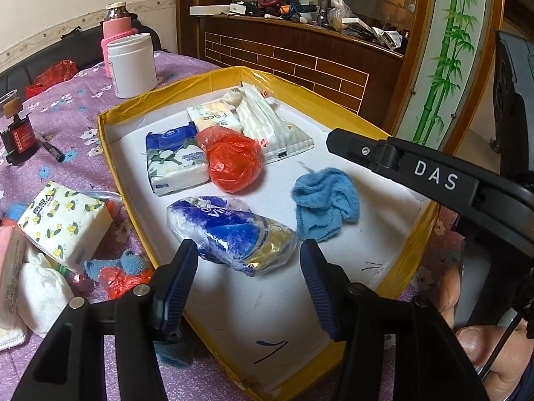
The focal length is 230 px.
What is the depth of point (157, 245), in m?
0.164
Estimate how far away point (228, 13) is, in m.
0.954
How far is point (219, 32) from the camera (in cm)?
104.5
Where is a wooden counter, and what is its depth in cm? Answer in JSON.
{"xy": [307, 54], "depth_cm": 77.5}
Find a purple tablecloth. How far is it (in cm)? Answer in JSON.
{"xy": [62, 107], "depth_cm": 34.1}
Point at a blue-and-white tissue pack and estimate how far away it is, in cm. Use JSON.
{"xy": [231, 235], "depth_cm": 13.2}
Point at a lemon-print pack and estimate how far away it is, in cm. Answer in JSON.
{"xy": [66, 224], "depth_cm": 12.0}
